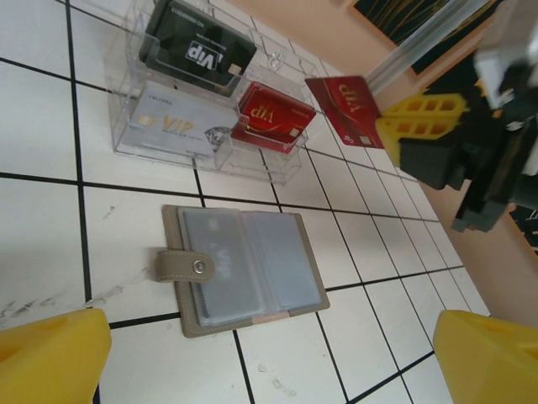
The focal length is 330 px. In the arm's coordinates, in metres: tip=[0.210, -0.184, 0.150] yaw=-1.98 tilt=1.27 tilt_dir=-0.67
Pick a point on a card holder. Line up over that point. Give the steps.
Card holder: pixel (250, 273)
Where the gripper would land: (100, 402)
Offset right in the picture ≈ 0.087 m
Offset up in the picture ≈ 0.104 m
Picture right, in the arm's axes = (cos(yaw), sin(yaw)) = (cos(-1.98), sin(-1.98)) = (-0.398, -0.917)
Picture up, in the arm's axes = (-sin(yaw), cos(yaw)) = (0.917, -0.398)
Move = offset right × picture right + offset up × picture up = 0.087 × (-0.398, -0.917) + 0.104 × (0.917, -0.398) = (0.061, -0.121) m
Target = tip + move = (0.210, -0.184) + (0.061, -0.121) = (0.271, -0.305) m
Distance to move = √(0.061² + (-0.121)²) = 0.136 m
Lined up before the move (within 0.02 m)? 0.136 ≥ 0.02, so no
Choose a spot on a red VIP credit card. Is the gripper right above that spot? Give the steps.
Red VIP credit card: pixel (277, 117)
Where the gripper would land: (100, 402)
Offset right in the picture ≈ 0.072 m
Offset up in the picture ≈ 0.254 m
Picture right, in the arm's axes = (cos(yaw), sin(yaw)) = (cos(-1.98), sin(-1.98)) = (-0.398, -0.917)
Picture up, in the arm's axes = (-sin(yaw), cos(yaw)) = (0.917, -0.398)
Move = offset right × picture right + offset up × picture up = 0.072 × (-0.398, -0.917) + 0.254 × (0.917, -0.398) = (0.204, -0.167) m
Target = tip + move = (0.210, -0.184) + (0.204, -0.167) = (0.414, -0.351) m
Distance to move = √(0.204² + (-0.167)²) = 0.264 m
Lined up (within 0.02 m)? 0.264 ≥ 0.02, so no
